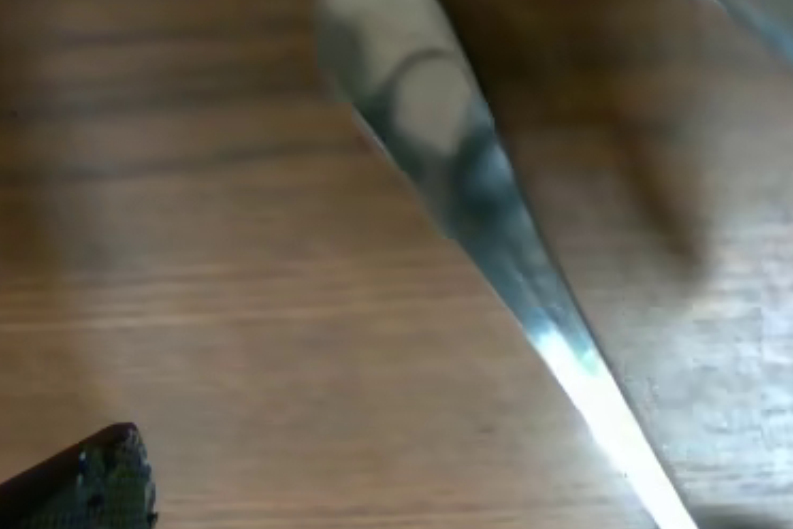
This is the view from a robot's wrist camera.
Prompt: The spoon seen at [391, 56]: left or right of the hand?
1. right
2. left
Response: 2. left

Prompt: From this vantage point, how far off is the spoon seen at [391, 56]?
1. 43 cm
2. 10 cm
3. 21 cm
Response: 2. 10 cm

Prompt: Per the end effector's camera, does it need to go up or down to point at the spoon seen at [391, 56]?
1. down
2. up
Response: 2. up

